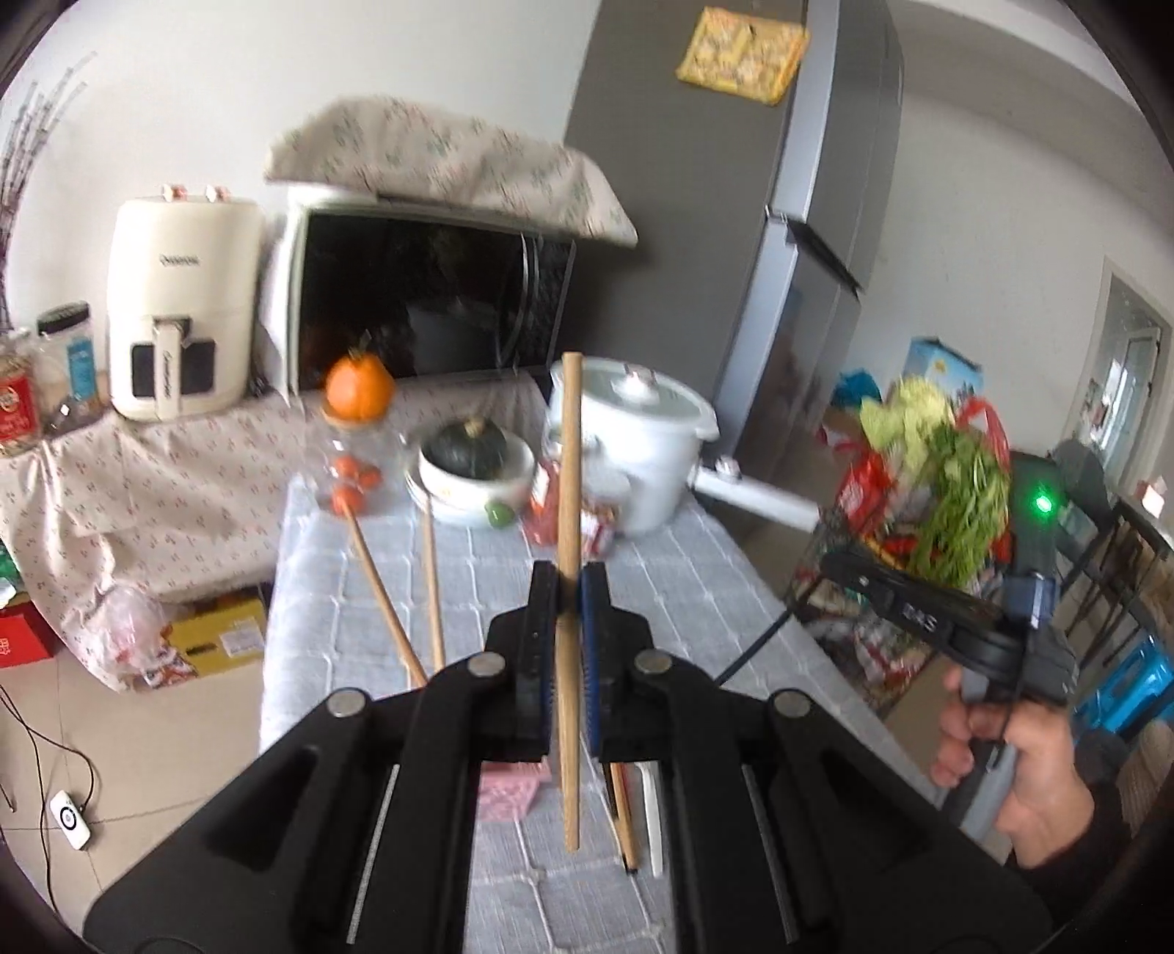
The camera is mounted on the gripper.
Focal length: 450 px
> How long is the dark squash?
10.6 cm
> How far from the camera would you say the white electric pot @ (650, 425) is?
52.6 cm
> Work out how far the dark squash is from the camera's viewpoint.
54.1 cm
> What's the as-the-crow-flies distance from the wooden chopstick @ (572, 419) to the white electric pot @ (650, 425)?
39.1 cm
